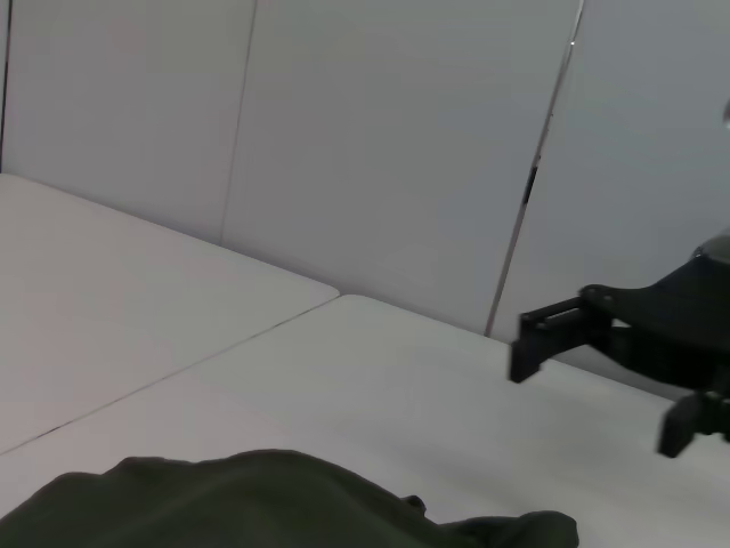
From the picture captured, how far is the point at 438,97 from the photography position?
0.808m

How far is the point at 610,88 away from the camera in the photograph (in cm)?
73.6

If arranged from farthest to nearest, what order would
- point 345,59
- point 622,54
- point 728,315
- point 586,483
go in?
point 345,59 → point 622,54 → point 586,483 → point 728,315

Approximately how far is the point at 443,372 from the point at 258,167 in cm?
39.6

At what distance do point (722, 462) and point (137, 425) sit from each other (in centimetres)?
50.1

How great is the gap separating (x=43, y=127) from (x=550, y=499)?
892mm

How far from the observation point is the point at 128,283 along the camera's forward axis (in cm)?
74.6

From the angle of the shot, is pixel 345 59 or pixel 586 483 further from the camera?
pixel 345 59

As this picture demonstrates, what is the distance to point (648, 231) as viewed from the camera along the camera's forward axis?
2.448ft

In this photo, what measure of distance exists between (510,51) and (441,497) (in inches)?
19.85

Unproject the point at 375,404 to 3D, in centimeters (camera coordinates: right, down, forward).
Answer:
(1.6, 10.8, 59.4)

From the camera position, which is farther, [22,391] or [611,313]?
[22,391]

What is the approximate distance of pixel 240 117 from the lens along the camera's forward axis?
0.916 metres

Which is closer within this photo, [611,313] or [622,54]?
[611,313]

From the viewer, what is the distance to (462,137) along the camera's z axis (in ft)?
2.642

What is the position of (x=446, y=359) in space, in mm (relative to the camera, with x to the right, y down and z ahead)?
(94, 85, 732)

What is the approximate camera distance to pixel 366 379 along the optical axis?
0.639 meters

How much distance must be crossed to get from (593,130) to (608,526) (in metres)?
0.430

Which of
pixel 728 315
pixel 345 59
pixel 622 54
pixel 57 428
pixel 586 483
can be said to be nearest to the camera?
pixel 728 315

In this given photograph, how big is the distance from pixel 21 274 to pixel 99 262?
0.102 m

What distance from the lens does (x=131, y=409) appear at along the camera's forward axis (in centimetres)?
50.4

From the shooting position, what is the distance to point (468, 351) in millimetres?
768

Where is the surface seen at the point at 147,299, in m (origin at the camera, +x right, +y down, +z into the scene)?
(-0.215, 0.022, 0.715)
